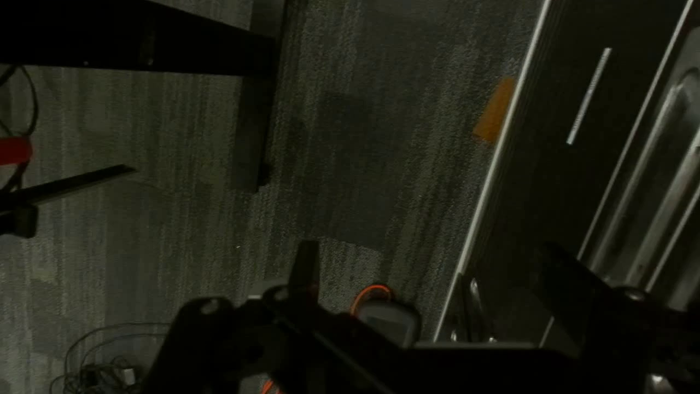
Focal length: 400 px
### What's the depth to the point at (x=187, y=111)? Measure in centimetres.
99.4 centimetres.

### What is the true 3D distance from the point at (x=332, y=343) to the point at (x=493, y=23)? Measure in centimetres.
88.5 centimetres.

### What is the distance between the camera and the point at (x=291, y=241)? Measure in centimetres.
103.7 centimetres.

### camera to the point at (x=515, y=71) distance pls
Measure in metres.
0.841 metres.

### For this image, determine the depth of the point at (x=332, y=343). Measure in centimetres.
8.7 centimetres.

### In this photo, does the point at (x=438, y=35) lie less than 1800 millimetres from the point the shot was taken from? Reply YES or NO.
YES.

